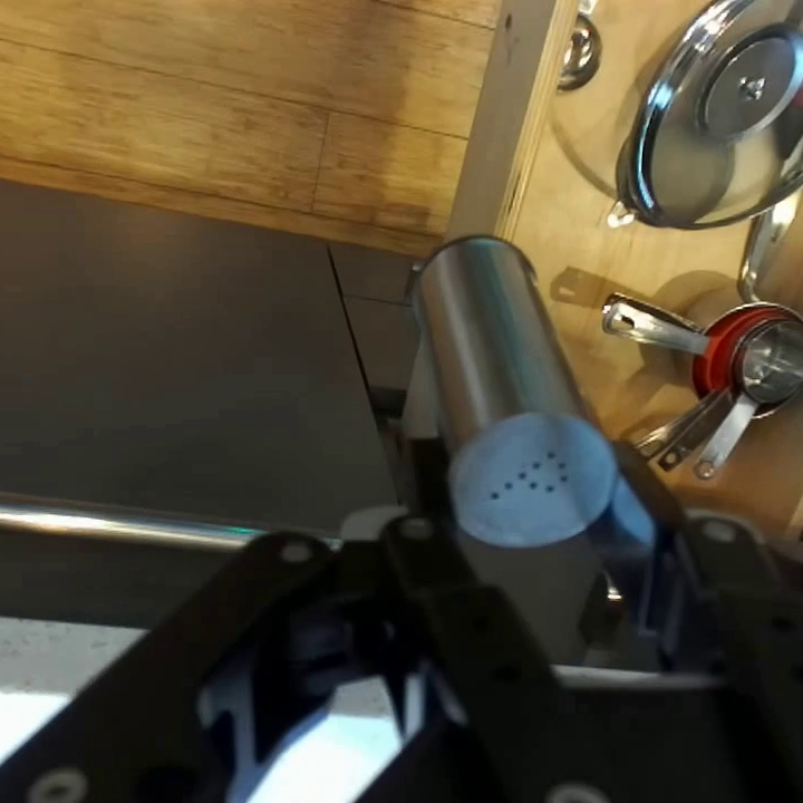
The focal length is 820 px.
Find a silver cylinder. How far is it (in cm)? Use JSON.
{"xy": [532, 455], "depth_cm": 14.7}
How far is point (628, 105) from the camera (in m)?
0.510
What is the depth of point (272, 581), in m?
0.112
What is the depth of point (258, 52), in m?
1.028
